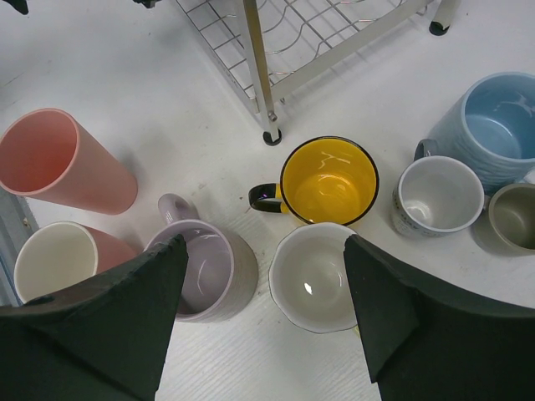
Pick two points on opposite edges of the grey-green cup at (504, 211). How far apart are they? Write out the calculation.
Physical size: about 6.6 cm
Endpoints: (504, 187), (504, 255)
Size in the image = 255 - 187 = 68 px
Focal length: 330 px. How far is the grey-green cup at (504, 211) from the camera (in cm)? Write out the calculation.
Depth = focal length * physical size / size in the image = 330 * 6.6 / 68 = 32.0 cm
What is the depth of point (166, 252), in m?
0.121
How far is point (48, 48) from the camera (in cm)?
50.9
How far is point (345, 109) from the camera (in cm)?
40.5
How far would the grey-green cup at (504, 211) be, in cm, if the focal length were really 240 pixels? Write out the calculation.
Depth = focal length * physical size / size in the image = 240 * 6.6 / 68 = 23.3 cm
